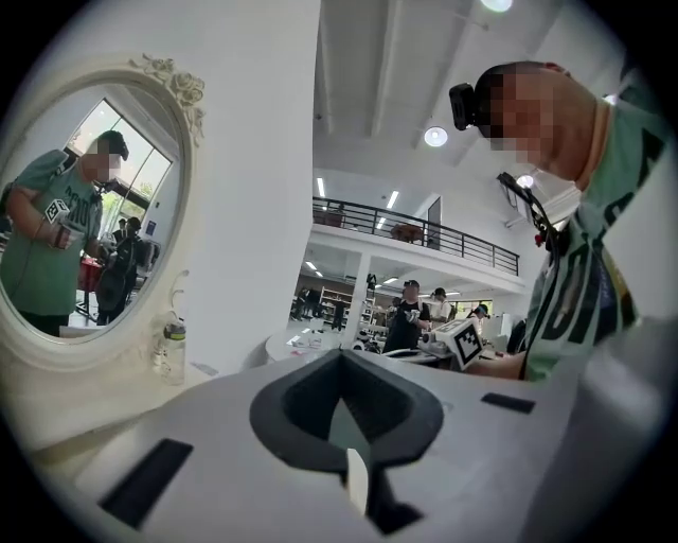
The estimated depth of the point at x=349, y=210 from the camera is 408 cm.
The camera is separated from the point at x=233, y=370 by 72 cm.
The picture puts the point at x=374, y=151 at a depth of 424 cm.
Looking at the point at x=243, y=210 and the point at x=371, y=346, what sits nearer the lens is the point at x=243, y=210.
The vector from the point at x=293, y=278 to the point at x=374, y=151 has a length of 492 cm.
